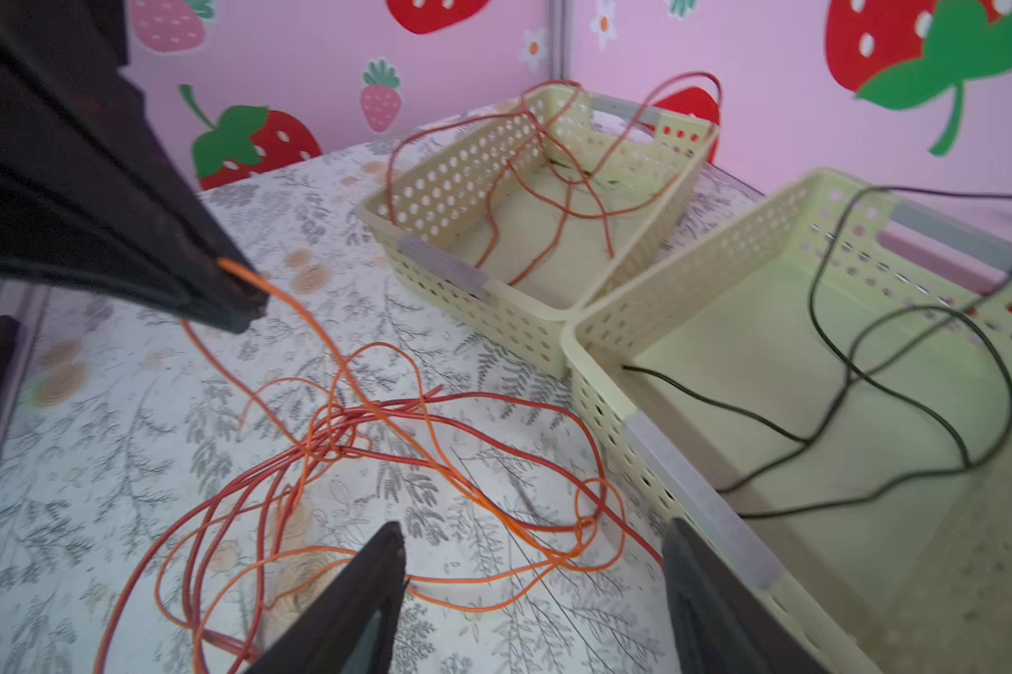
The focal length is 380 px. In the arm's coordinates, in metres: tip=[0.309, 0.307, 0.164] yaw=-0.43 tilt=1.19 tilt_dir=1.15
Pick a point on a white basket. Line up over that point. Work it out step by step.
White basket: pixel (414, 244)
Where the gripper would land: (531, 620)
Error right in the image ≈ -0.085 m
Error up in the image ≈ 0.201 m
Image right, in the arm's axes = (cos(yaw), sin(yaw)) = (cos(-0.43), sin(-0.43)) = (0.909, -0.417)
Image up, in the arm's axes = (-sin(yaw), cos(yaw)) = (0.417, 0.909)
Move = error right * image right + error up * image up = -0.085 * (0.909, -0.417) + 0.201 * (0.417, 0.909) = (0.007, 0.218) m
Target = tip + move = (0.309, 0.307) + (0.007, 0.218) = (0.316, 0.525) m
Length of the move = sqrt(0.007^2 + 0.218^2) = 0.218 m
Lined up before moving (within 0.02 m)? 0.218 >= 0.02, so no
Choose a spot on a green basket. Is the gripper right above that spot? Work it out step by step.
Green basket: pixel (927, 572)
Where the gripper would land: (531, 620)
Error right in the image ≈ 0.212 m
Error up in the image ≈ 0.016 m
Image right, in the arm's axes = (cos(yaw), sin(yaw)) = (cos(-0.43), sin(-0.43)) = (0.909, -0.417)
Image up, in the arm's axes = (-sin(yaw), cos(yaw)) = (0.417, 0.909)
Move = error right * image right + error up * image up = 0.212 * (0.909, -0.417) + 0.016 * (0.417, 0.909) = (0.199, -0.074) m
Target = tip + move = (0.309, 0.307) + (0.199, -0.074) = (0.508, 0.233) m
Length of the move = sqrt(0.199^2 + (-0.074)^2) = 0.212 m
Lined up (within 0.02 m)? 0.212 >= 0.02, so no
